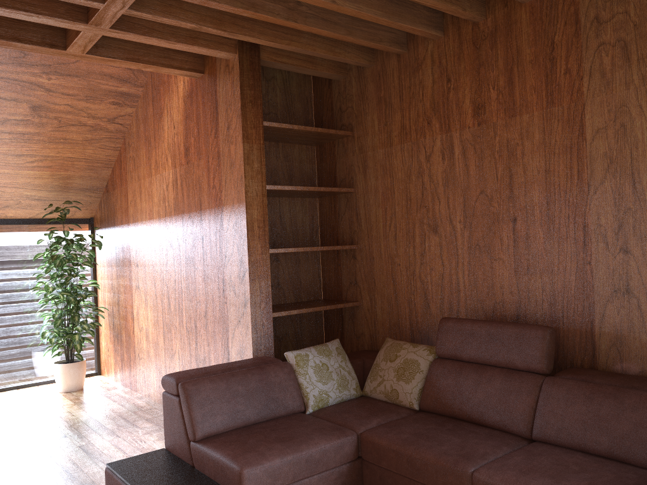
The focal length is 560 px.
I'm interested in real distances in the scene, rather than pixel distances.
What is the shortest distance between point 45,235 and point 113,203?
62 cm

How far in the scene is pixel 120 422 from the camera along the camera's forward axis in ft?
12.9

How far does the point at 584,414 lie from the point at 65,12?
115 inches

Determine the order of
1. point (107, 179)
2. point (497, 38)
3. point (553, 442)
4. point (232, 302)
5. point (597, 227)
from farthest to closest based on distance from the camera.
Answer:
point (107, 179)
point (232, 302)
point (497, 38)
point (597, 227)
point (553, 442)

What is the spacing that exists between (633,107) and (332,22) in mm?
1535

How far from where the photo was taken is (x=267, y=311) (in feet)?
10.8

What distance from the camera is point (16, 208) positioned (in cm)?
502

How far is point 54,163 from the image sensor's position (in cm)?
472

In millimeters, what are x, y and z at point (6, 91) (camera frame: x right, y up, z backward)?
(-2299, 1087, -3942)

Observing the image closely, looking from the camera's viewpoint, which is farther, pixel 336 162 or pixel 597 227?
pixel 336 162

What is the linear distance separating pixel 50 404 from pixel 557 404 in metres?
3.93

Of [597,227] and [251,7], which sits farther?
[251,7]

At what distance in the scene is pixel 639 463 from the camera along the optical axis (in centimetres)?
200

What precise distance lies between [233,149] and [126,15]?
0.89 meters

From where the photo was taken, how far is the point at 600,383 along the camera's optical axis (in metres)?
2.29

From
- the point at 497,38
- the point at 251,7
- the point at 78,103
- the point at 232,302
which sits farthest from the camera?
the point at 78,103

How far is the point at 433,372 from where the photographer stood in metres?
2.85

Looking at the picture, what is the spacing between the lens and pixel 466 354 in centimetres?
276

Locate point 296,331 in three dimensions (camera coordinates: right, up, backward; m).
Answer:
(-0.25, -0.60, -3.91)

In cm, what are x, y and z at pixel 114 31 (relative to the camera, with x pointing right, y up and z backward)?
(-110, 108, -283)

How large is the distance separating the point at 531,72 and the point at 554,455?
1.74m

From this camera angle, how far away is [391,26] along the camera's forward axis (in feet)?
9.60

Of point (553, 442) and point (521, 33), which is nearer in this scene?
point (553, 442)
